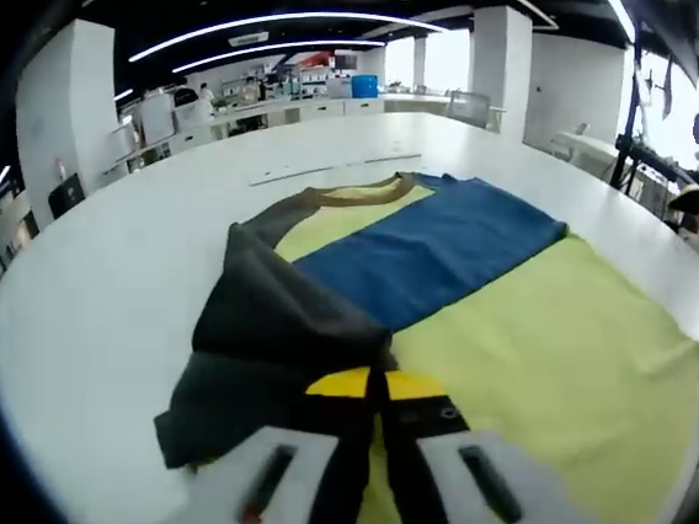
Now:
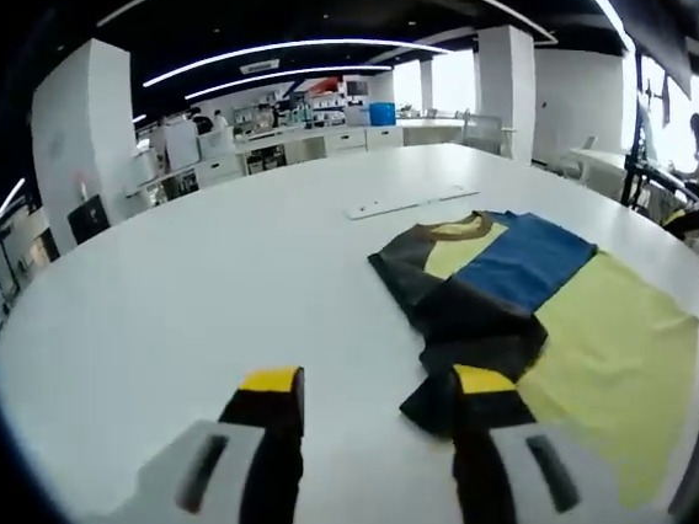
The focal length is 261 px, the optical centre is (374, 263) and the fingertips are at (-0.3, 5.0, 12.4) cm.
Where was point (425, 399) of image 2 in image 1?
[171, 427]
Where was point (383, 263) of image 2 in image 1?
[231, 235]
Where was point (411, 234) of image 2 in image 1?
[294, 199]
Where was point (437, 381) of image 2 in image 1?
[189, 405]
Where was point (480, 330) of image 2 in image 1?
[265, 348]
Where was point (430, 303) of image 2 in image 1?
[216, 292]
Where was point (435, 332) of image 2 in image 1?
[201, 336]
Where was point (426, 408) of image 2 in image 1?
[172, 440]
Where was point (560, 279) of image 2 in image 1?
[489, 272]
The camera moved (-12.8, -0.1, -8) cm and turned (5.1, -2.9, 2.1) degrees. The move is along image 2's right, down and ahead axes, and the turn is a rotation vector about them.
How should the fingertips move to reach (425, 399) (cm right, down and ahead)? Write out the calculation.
Match in image 1: (171, 427)
Lens distortion: too large to triangulate
Estimated depth: about 16.0 cm
Right of the camera: about 3.5 cm
Down from the camera: about 9.4 cm
From the fingertips = (right, down, depth) - fingertips = (3.5, 9.4, 16.0) - (-0.3, 5.0, 12.4) = (3.8, 4.4, 3.6) cm
Would closing now pinch that exact spot? no
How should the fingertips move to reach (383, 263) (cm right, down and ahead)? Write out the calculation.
Match in image 1: (231, 235)
Lens distortion: too large to triangulate
Estimated depth: about 30.5 cm
Right of the camera = (x - centre x) * depth / focal length = (383 - 374) * 30.5 / 261 = 1.1 cm
Down from the camera = (y - centre y) * depth / focal length = (263 - 263) * 30.5 / 261 = 0.0 cm
From the fingertips = (right, down, depth) - fingertips = (1.1, 0.0, 30.5) - (-0.3, 5.0, 12.4) = (1.4, -5.0, 18.1) cm
Would closing now pinch that exact spot? no
